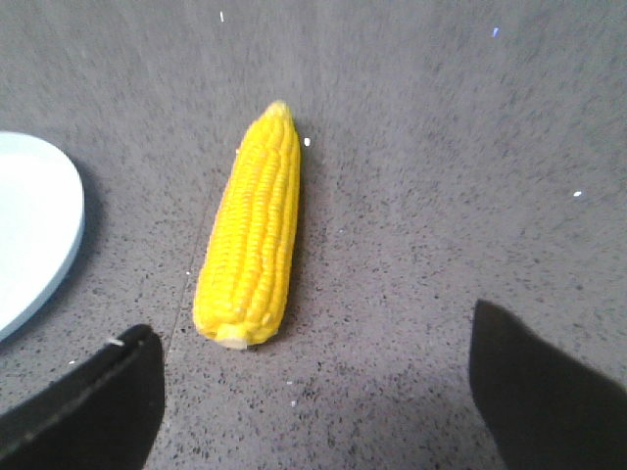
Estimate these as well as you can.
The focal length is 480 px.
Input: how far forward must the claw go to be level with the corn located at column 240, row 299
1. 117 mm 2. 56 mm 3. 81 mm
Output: 1
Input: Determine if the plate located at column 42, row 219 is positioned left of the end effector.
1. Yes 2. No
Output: 1
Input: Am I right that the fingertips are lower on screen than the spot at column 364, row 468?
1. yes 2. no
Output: 2
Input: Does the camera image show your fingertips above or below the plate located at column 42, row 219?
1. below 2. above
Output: 1
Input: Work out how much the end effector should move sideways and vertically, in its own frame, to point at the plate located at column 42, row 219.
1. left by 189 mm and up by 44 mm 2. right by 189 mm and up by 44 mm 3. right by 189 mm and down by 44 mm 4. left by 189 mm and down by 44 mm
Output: 4
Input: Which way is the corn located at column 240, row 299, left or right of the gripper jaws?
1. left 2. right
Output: 1
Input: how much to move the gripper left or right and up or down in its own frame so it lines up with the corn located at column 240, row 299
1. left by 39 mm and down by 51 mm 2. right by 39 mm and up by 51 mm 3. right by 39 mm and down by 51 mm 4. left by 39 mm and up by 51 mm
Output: 1
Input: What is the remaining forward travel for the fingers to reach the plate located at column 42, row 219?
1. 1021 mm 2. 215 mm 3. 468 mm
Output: 2
